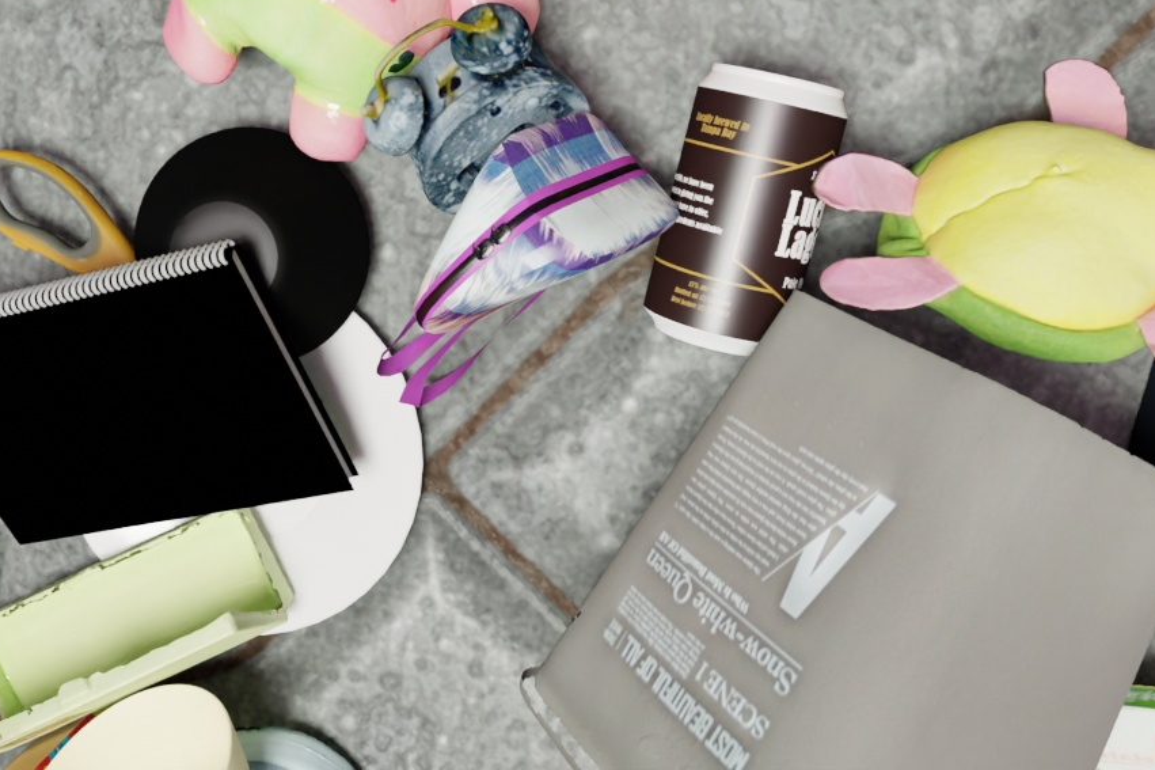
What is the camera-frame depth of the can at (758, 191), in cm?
59.4
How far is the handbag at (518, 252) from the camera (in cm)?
59.7
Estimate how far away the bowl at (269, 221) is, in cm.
61.9
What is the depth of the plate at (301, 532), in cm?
68.3
